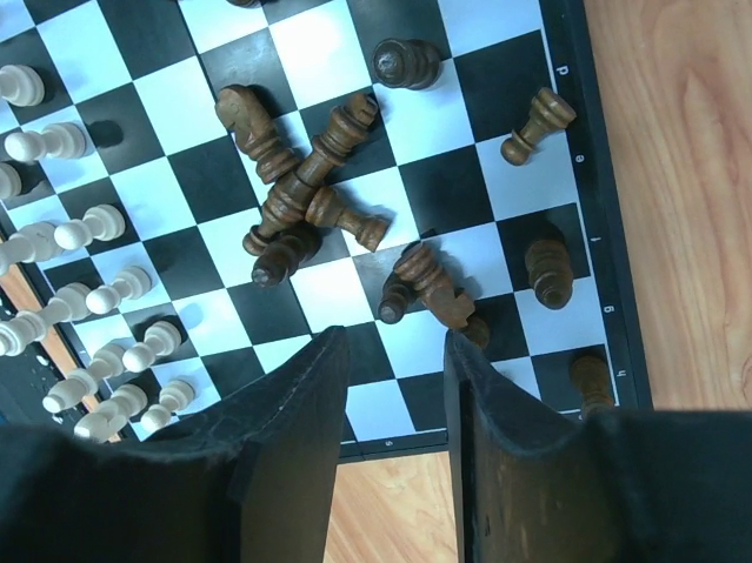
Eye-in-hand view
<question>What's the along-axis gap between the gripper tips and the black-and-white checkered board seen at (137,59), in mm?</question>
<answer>115</answer>
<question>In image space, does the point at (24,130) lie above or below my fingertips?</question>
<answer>above</answer>
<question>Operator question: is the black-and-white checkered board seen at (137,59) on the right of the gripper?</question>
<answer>nope</answer>
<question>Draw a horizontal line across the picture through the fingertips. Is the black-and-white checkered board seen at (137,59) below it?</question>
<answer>nope</answer>
